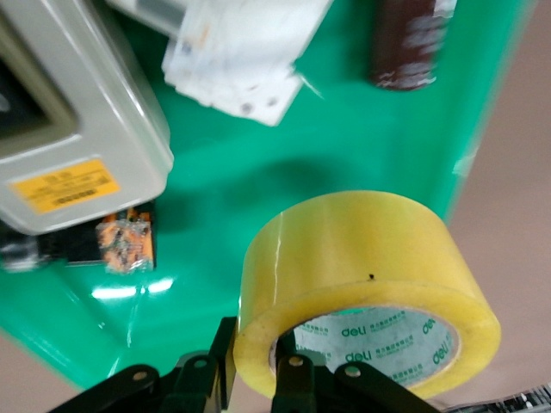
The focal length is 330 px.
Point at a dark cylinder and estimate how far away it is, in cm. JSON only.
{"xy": [409, 43], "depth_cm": 12.8}
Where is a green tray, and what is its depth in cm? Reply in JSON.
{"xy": [224, 190], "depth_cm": 18.7}
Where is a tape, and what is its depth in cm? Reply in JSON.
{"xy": [370, 258], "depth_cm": 11.1}
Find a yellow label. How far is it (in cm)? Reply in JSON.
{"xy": [67, 186], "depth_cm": 11.7}
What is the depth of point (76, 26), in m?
0.090
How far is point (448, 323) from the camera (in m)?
0.121
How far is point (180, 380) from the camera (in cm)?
10.8
